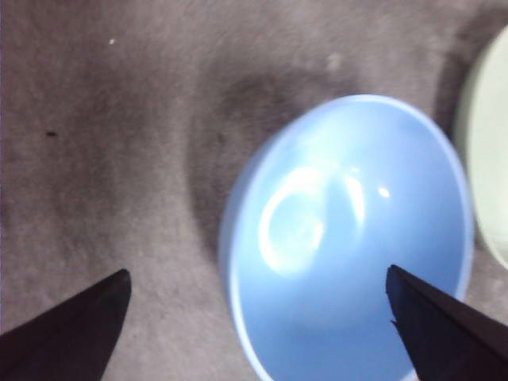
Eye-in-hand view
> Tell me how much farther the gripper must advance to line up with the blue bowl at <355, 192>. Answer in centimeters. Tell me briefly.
Roughly 8.9 centimeters.
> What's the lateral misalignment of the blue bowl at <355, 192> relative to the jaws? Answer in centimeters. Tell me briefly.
5.4 centimeters right to line up with the blue bowl at <355, 192>.
